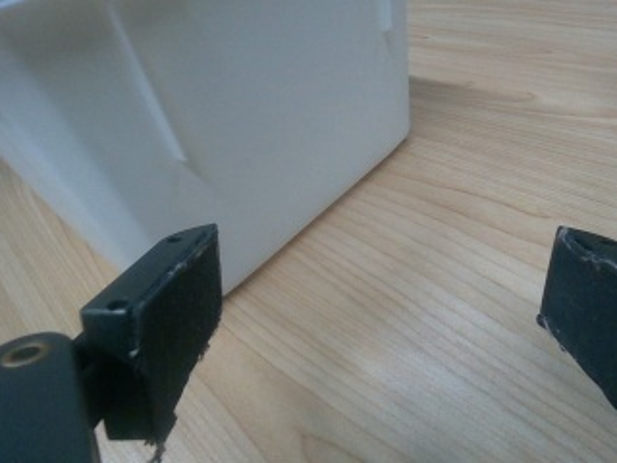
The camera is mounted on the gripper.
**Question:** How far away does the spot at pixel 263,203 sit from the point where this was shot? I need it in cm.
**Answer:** Roughly 16.4 cm from the viewpoint.

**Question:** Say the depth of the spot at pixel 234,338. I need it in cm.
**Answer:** It's 16.1 cm away.

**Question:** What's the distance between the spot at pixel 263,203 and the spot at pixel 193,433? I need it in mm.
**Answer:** Around 83 mm, point to point.

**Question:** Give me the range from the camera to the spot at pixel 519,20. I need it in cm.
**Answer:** Looks like 32.1 cm.

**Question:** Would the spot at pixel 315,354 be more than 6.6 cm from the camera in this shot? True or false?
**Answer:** True

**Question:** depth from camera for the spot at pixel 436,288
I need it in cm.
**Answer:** 15.6 cm, roughly.

